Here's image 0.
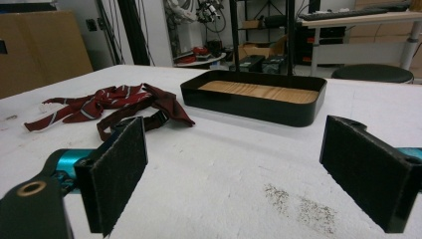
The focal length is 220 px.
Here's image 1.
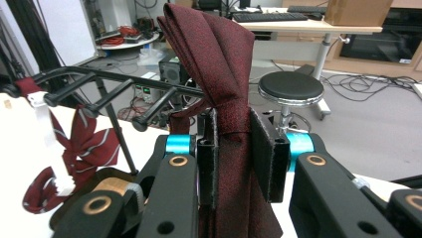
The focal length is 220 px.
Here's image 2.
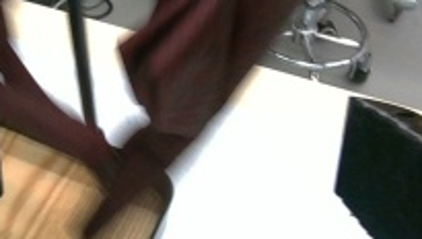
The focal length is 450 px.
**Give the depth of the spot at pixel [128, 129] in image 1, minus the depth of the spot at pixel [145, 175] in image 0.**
0.24 m

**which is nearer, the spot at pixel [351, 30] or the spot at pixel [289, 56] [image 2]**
the spot at pixel [289, 56]

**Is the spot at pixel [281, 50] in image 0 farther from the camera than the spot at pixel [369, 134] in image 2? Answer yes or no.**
yes

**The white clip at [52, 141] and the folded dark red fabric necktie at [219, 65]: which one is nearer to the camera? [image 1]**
the folded dark red fabric necktie

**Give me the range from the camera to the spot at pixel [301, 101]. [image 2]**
0.35 m

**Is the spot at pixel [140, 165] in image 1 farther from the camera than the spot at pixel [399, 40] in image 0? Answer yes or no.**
no

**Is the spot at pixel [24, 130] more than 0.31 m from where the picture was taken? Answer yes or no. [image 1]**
yes

